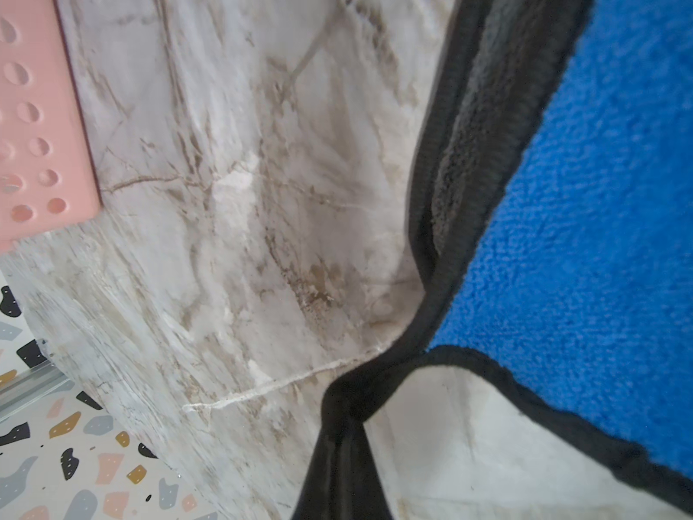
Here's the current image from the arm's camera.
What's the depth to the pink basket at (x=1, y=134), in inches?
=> ~5.1 in.
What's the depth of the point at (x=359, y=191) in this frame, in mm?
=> ~99 mm.
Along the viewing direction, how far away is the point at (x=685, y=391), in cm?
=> ~6.5 cm.
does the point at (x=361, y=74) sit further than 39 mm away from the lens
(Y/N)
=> Y.
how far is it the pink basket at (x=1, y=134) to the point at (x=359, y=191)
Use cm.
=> ~16.4 cm.
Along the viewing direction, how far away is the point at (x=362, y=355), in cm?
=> ~12.5 cm.
